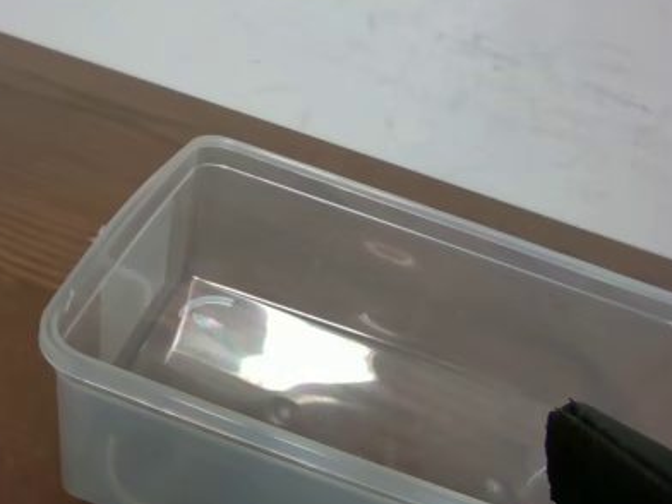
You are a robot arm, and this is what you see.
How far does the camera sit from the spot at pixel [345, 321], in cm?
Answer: Somewhere near 37.4 centimeters.
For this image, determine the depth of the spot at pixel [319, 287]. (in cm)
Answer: It's 36.1 centimeters away.
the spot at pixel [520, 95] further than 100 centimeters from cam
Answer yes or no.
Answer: No.
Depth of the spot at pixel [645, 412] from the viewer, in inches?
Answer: Maybe 13.9 inches.
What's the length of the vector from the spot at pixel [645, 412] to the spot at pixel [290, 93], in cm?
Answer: Just about 42.6 centimeters.
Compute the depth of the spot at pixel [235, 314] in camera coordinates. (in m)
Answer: Close to 0.353 meters.
